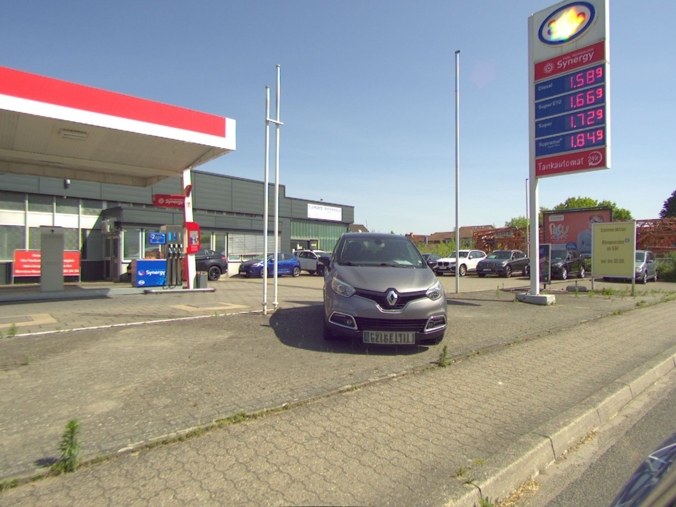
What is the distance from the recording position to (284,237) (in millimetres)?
29816

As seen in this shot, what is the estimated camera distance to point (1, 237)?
17.6 metres

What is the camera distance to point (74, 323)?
283 inches

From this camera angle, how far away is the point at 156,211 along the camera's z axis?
67.3ft

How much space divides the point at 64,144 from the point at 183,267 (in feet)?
17.0

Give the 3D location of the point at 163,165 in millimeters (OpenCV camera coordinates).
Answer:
(-5747, -2777, 13572)

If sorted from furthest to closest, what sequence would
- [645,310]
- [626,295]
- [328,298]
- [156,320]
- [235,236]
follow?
[235,236], [626,295], [645,310], [156,320], [328,298]

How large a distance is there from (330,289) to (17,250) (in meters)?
18.1

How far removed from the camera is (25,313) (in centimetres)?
858

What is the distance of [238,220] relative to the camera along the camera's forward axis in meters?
24.2

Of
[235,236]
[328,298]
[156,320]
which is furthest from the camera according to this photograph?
[235,236]

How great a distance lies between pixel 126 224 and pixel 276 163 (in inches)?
575

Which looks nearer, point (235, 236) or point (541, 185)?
point (541, 185)

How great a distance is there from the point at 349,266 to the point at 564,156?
7.31 m

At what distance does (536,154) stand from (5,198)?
20693 mm

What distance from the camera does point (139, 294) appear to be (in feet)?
42.0

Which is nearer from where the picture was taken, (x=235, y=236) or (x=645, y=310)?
(x=645, y=310)

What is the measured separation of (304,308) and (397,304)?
10.5ft

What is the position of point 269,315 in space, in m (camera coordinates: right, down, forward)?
(-1.28, 1.10, 7.73)

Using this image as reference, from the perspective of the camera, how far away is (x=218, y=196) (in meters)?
25.5

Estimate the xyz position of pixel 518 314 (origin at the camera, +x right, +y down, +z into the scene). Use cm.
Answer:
(368, 119, 871)

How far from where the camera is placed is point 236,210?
2663 centimetres

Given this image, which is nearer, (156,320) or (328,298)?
(328,298)
